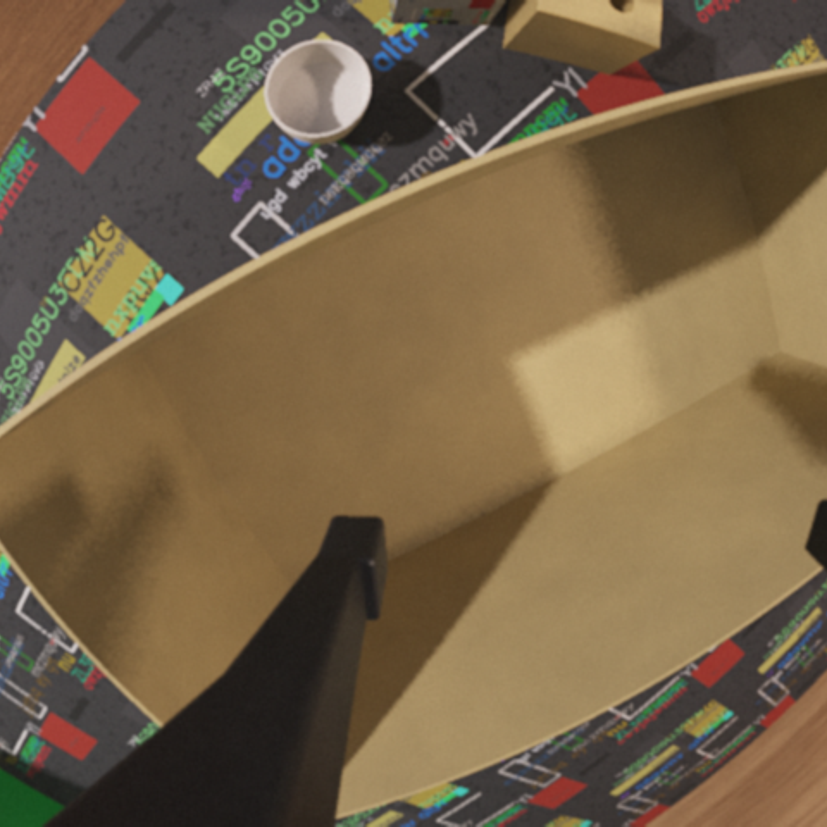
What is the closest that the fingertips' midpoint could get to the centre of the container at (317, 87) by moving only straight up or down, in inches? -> 5.7 inches.
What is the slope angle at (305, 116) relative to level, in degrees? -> 0°.
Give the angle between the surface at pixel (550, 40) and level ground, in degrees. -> 90°.
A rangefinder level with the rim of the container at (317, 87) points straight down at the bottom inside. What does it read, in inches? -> 1.0 inches.
